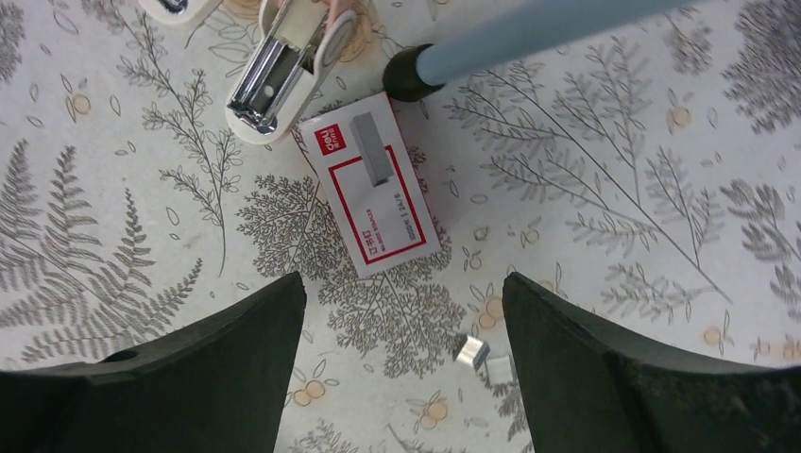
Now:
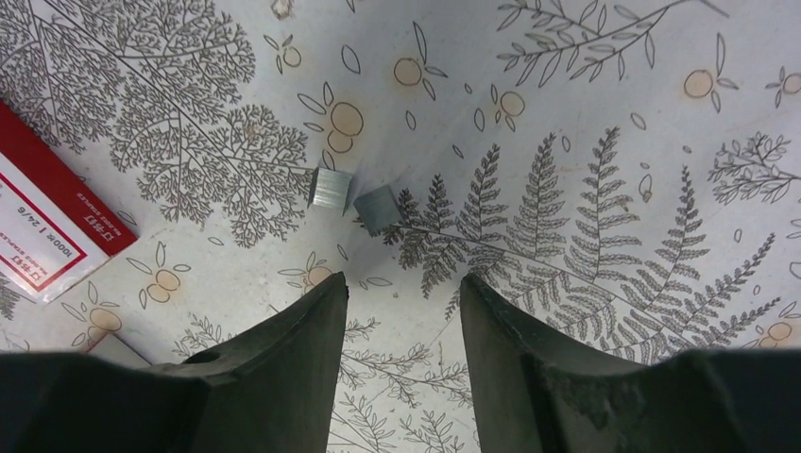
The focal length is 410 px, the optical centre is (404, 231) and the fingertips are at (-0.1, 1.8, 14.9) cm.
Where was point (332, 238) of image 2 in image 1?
[457, 384]
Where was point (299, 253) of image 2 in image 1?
[429, 389]
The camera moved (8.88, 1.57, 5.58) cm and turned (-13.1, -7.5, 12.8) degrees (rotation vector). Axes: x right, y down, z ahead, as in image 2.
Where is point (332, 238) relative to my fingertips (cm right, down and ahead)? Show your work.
Same point in image 1: (457, 384)
Lens distortion: small
With the camera's turn undone = (457, 384) rotated by (13.1, 7.5, -12.8) degrees = (530, 267)
Disparity in x = 530 - 332 = 198 px
Pixels from centre = 530 - 404 = 126 px
Depth = (focal length * move right - pixels from centre * move ahead) / disparity = (410 * 8.88 - 126 * 5.58) / 198 = (3640.8 - 703.08) / 198 = 2937.72 / 198 = 14.8 cm
Right of the camera = (x - centre x) * depth / focal length = (332 - 404) * 14.8 / 410 = -2.6 cm
Down from the camera = (y - centre y) * depth / focal length = (238 - 231) * 14.8 / 410 = 0.3 cm
From the fingertips = (right, down, depth) - fingertips = (-2.6, 0.3, 14.8) - (-0.1, 1.8, 14.9) = (-2.5, -1.5, -0.1) cm
Is that point where the fingertips would close? maybe
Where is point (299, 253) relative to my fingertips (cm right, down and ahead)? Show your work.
Same point in image 1: (429, 389)
Lens distortion: small
With the camera's turn undone = (429, 389) rotated by (13.1, 7.5, -12.8) degrees = (504, 276)
Disparity in x = 504 - 299 = 205 px
Pixels from centre = 504 - 404 = 100 px
Depth = (focal length * move right - pixels from centre * move ahead) / disparity = (410 * 8.88 - 100 * 5.58) / 205 = (3640.8 - 558) / 205 = 3082.8 / 205 = 15.0 cm
Right of the camera = (x - centre x) * depth / focal length = (299 - 404) * 15.0 / 410 = -3.8 cm
Down from the camera = (y - centre y) * depth / focal length = (253 - 231) * 15.0 / 410 = 0.8 cm
From the fingertips = (right, down, depth) - fingertips = (-3.8, 0.8, 15.0) - (-0.1, 1.8, 14.9) = (-3.7, -1.0, 0.1) cm
Is that point where the fingertips would close? maybe
